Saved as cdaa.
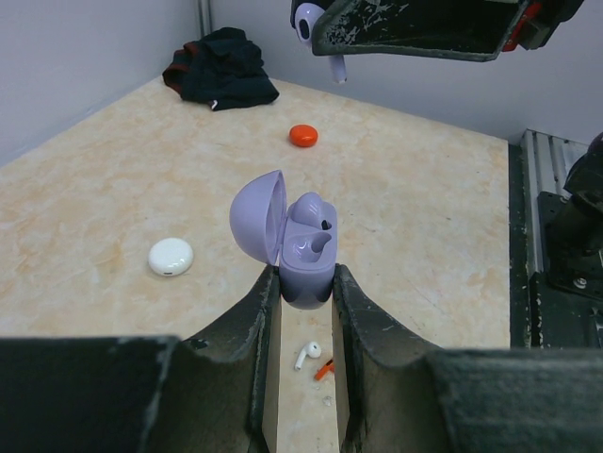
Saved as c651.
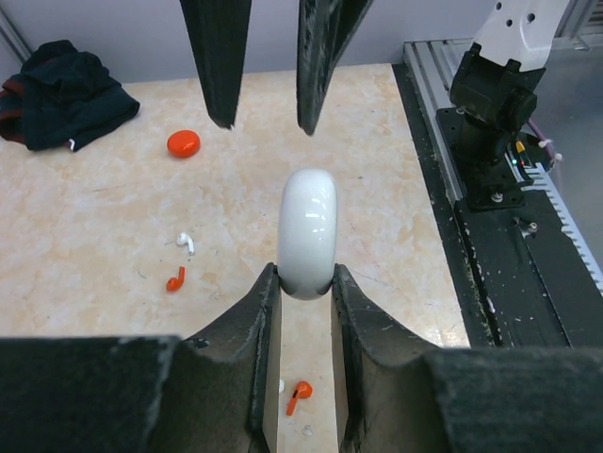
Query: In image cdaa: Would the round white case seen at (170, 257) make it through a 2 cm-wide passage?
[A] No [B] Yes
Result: A
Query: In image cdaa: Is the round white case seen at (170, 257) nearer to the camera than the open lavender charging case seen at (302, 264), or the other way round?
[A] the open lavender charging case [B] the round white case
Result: A
